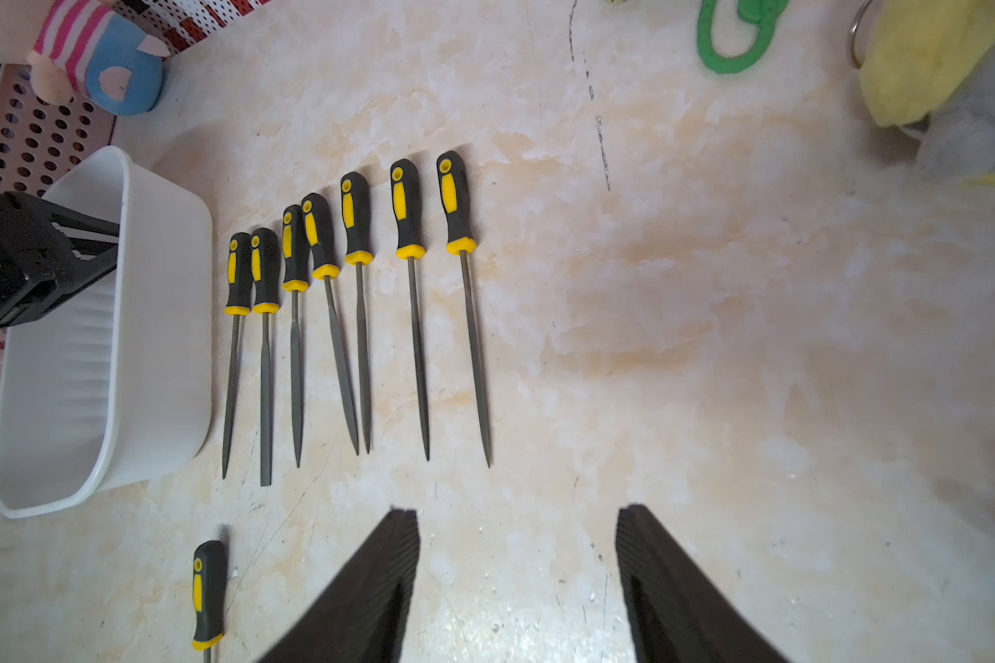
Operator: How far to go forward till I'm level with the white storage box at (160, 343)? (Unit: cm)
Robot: 16.6
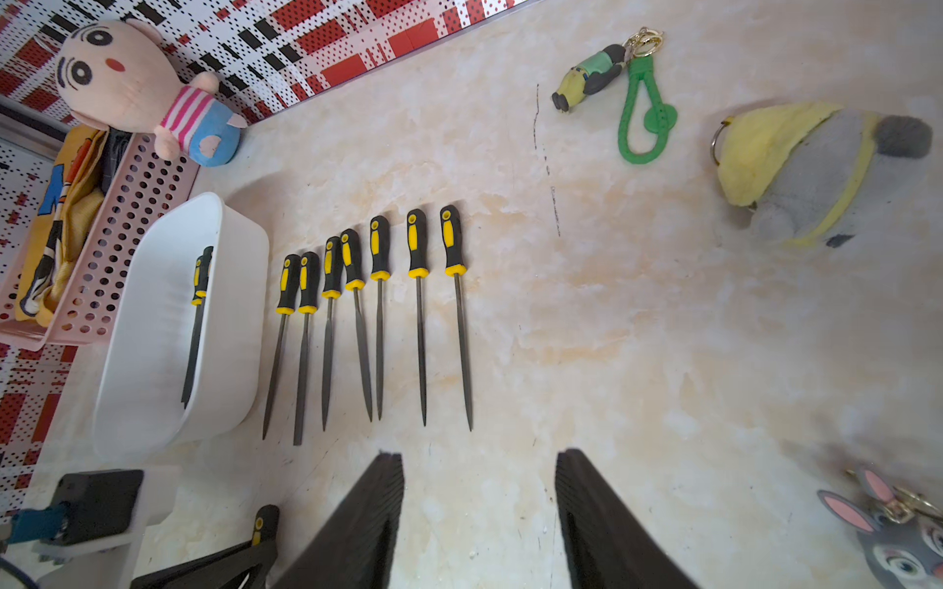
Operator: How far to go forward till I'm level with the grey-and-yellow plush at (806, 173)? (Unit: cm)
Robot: 10.8
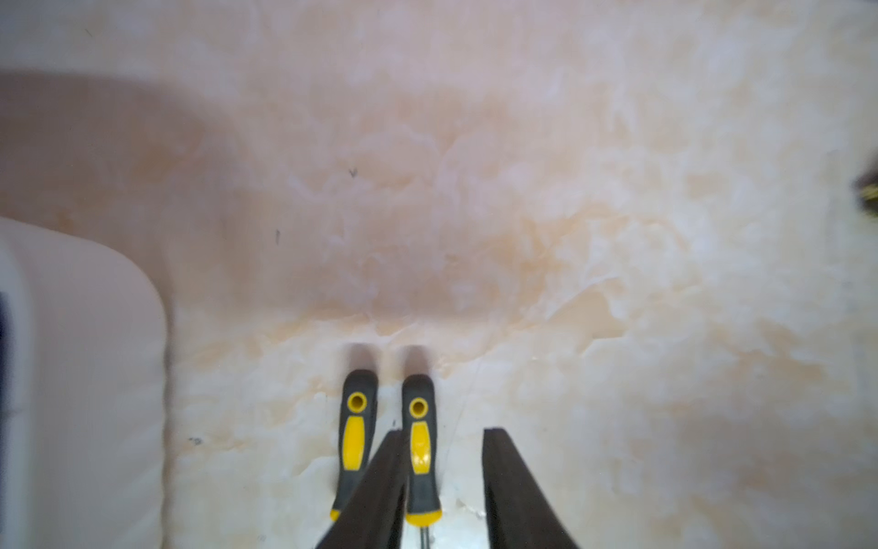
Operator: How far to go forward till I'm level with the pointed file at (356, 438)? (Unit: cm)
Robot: 2.7
